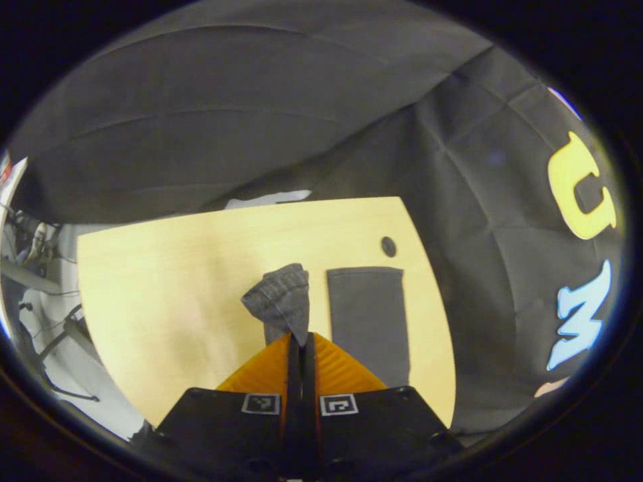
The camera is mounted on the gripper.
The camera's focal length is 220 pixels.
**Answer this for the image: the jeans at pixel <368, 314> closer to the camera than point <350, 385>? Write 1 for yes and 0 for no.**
0

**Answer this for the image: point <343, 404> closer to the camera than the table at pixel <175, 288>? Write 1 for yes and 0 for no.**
1

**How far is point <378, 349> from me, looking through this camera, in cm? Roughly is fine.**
About 41 cm

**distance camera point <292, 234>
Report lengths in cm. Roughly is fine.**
About 44 cm

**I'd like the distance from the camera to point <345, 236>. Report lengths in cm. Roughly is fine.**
About 51 cm

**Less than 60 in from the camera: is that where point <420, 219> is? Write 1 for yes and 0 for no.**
1

